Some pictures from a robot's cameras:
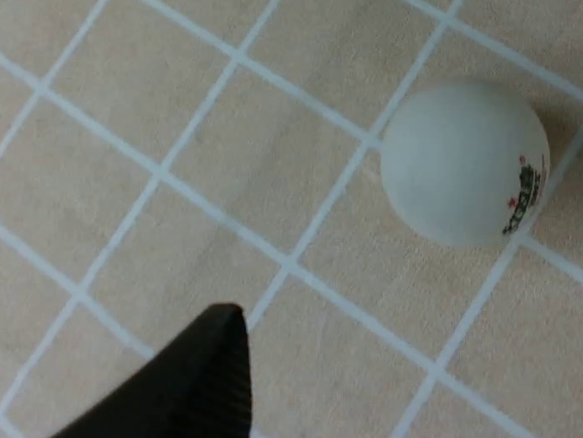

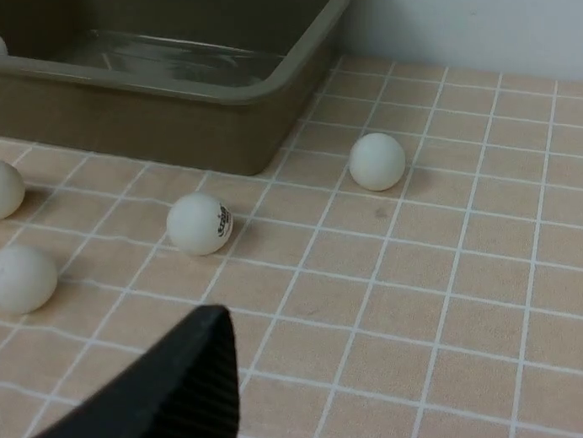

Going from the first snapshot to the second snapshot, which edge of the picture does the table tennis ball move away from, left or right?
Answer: Right.
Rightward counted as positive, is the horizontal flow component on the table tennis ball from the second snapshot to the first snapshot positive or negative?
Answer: Positive.
